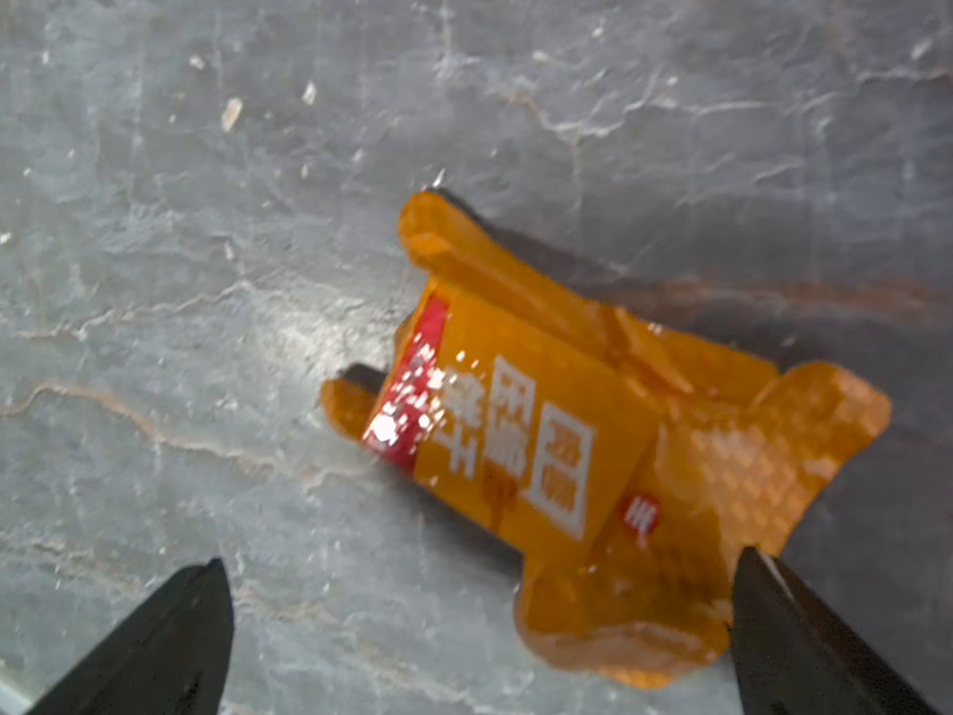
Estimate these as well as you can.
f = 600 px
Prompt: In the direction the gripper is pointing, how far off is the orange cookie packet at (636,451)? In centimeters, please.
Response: About 1.2 centimeters

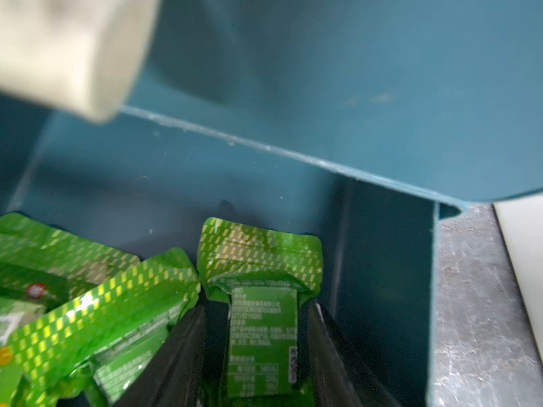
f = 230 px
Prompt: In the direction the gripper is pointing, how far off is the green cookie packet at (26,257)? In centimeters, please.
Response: About 2.0 centimeters

